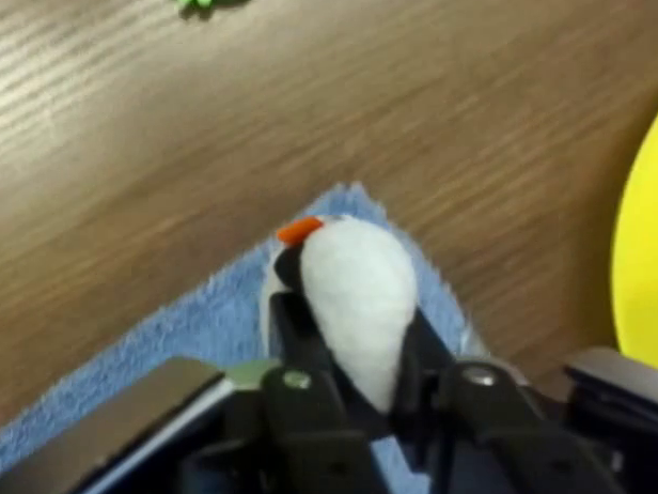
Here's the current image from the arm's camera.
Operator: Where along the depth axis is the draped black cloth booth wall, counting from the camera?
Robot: Not visible
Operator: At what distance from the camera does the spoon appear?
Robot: Spoon not visible
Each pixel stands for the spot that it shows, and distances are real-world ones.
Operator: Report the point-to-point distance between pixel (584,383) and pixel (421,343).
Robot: 1.1 inches
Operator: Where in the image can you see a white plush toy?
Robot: (362,290)
